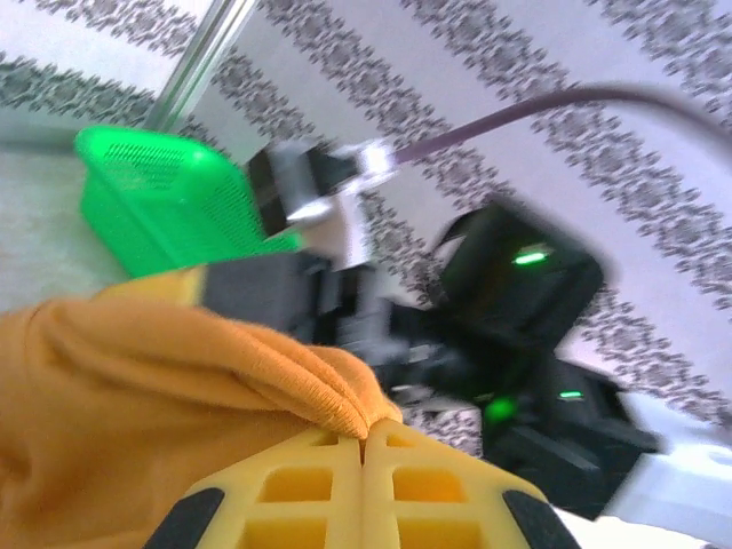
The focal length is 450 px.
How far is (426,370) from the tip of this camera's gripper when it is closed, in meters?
0.127

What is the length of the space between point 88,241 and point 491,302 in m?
0.513

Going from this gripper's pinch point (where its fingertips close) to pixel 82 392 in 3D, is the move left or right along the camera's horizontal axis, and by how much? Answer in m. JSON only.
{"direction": "left", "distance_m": 0.066}

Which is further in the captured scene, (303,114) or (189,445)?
(303,114)

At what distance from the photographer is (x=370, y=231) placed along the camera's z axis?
0.664 m

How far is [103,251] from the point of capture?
54.8 centimetres

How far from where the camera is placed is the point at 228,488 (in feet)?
0.209

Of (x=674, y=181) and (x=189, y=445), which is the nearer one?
(x=189, y=445)

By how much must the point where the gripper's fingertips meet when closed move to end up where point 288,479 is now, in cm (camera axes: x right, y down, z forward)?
(-1.2, -0.2, -2.2)

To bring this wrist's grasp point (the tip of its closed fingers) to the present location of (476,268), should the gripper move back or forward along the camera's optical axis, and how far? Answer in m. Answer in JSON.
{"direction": "forward", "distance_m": 0.123}

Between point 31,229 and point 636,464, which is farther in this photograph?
point 31,229

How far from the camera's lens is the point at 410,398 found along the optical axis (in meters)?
0.222

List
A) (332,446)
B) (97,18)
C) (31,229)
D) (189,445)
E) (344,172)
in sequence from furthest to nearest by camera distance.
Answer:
(97,18) → (31,229) → (344,172) → (189,445) → (332,446)

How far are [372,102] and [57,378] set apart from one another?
1.939 ft

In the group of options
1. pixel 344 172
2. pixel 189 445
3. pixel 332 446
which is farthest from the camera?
pixel 344 172

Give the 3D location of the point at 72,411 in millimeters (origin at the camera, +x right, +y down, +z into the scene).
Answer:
(-68, 32, 106)

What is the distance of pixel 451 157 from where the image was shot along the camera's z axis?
1.967 ft

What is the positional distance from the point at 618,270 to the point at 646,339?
9.3 centimetres

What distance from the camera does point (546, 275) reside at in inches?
8.13

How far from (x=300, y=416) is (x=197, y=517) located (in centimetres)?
2.9

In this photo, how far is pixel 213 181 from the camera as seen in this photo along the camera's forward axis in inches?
28.27

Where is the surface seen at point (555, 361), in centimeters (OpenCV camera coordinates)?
(10.1, 4.3, 23.0)

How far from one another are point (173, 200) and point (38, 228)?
0.224 metres

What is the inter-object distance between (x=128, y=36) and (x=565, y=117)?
0.579 metres

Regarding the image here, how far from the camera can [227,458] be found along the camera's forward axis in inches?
3.82

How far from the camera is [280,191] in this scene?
0.210 m

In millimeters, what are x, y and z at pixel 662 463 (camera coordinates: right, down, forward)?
(149, 91, 217)
